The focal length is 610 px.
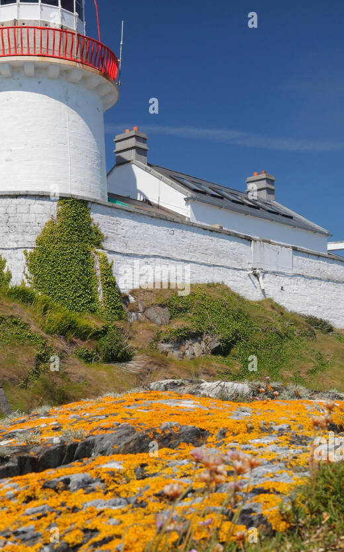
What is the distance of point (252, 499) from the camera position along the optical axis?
3.97 meters

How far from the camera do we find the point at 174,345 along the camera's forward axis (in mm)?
20039

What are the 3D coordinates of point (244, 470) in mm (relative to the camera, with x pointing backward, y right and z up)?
(-3270, 398, -1064)

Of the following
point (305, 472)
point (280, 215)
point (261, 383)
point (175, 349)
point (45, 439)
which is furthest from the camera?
point (280, 215)

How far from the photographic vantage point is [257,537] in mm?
3446

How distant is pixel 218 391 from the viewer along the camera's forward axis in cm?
835

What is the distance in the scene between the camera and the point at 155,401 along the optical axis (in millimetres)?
7009

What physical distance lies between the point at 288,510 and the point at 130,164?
2916 centimetres

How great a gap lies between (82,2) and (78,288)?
35.0 feet

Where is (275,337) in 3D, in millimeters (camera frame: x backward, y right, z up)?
(-23688, 4049, -2399)

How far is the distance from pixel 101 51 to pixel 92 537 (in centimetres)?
2070

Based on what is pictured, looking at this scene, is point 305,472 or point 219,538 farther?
point 305,472

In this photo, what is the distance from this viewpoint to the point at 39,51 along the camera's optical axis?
2051 centimetres

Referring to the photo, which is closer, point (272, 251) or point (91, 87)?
point (91, 87)

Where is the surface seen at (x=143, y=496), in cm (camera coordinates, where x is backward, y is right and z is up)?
(-410, -20, -152)

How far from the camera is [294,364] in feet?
75.2

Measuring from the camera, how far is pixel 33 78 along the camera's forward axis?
2105 centimetres

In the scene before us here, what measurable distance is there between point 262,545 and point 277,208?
36428mm

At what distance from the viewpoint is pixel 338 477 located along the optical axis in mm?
3810

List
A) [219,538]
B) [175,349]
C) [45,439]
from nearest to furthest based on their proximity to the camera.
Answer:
[219,538]
[45,439]
[175,349]

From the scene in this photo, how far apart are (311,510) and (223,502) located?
1.84ft

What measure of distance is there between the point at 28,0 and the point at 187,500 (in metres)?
20.8

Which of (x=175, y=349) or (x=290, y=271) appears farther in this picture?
(x=290, y=271)
